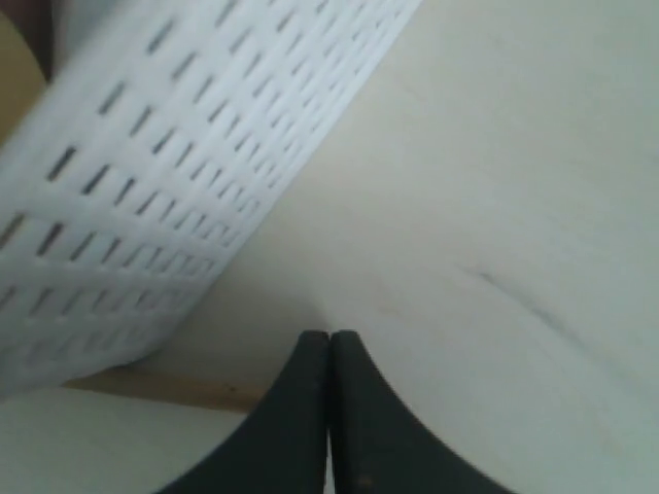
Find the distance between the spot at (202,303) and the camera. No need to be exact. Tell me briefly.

About 14 cm from the camera.

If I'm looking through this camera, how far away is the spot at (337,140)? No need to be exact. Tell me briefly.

15 cm or so.

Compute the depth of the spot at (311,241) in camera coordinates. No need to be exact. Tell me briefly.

Close to 14 cm.

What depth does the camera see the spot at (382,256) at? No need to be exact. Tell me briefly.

14 cm.

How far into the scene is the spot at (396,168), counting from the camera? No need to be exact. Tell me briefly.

Its depth is about 14 cm.

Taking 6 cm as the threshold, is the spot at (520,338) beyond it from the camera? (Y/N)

Y

